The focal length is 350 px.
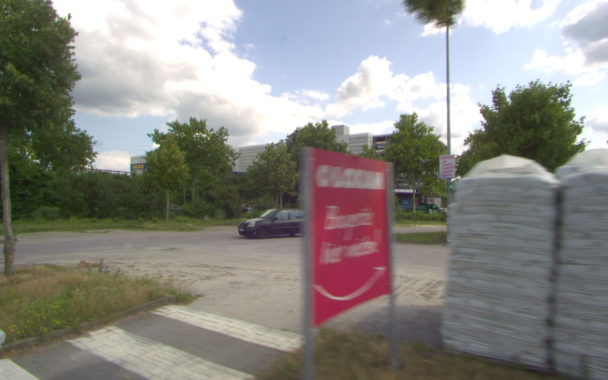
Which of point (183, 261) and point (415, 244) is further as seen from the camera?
point (415, 244)

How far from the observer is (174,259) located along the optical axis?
9322mm

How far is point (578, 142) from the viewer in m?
15.2

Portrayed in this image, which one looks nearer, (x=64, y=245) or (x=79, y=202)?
(x=64, y=245)

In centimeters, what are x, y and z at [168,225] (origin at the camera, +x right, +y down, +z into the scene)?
(-828, 212, 2163)

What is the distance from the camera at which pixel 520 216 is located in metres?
2.84

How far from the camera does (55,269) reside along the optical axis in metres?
6.72

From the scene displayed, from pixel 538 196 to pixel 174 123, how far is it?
37267 mm

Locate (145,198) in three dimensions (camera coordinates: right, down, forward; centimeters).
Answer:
(-1274, 63, 2863)

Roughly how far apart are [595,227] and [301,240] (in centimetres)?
1340

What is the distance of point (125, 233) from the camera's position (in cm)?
1806

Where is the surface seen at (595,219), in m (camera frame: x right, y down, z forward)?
(2.16, 0.21, 2.52)

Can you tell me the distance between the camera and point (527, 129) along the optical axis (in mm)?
15043

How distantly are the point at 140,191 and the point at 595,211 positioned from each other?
1176 inches

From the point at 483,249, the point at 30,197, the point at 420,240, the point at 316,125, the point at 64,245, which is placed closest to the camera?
the point at 483,249

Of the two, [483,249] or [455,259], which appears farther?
[455,259]

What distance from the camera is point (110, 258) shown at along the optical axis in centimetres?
921

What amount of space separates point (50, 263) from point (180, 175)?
15483mm

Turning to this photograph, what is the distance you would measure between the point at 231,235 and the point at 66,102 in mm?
12024

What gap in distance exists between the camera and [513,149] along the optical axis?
591 inches

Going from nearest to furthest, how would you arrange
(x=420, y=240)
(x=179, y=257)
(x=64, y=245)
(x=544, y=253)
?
(x=544, y=253) < (x=179, y=257) < (x=64, y=245) < (x=420, y=240)

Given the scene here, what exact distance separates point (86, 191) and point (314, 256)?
2442 centimetres

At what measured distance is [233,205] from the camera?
31397mm
